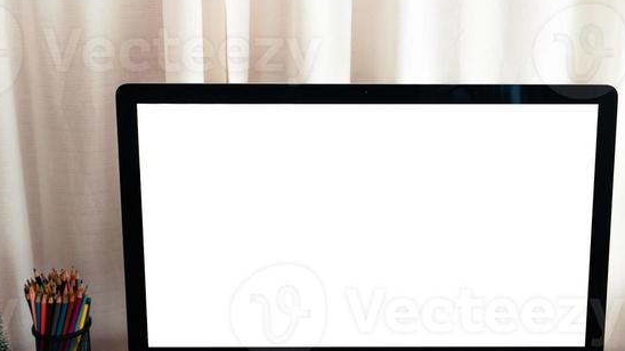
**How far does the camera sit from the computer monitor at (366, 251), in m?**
The computer monitor at (366, 251) sits about 1.285 m away.

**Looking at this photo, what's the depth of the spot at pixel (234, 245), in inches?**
Somewhere near 50.5 in.

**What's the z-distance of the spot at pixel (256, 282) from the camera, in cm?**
Approximately 129.2 cm.

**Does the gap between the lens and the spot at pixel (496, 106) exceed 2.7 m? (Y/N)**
N.

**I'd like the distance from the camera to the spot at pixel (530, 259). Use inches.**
Estimated at 50.7 in.

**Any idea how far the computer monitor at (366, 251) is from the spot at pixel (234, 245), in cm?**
Around 17.0 cm.

